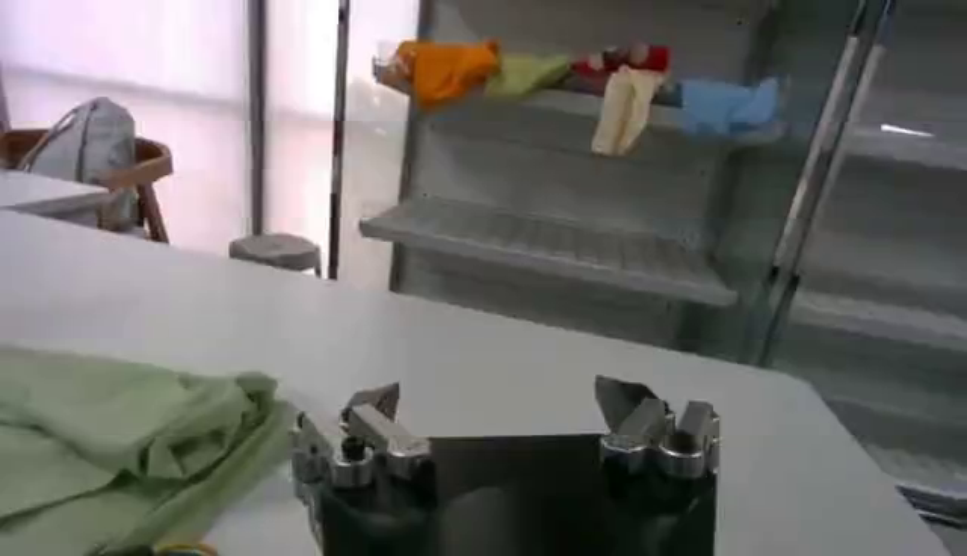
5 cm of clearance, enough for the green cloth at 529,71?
no
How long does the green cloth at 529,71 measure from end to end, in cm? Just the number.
15.4
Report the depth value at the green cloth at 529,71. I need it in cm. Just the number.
102.1
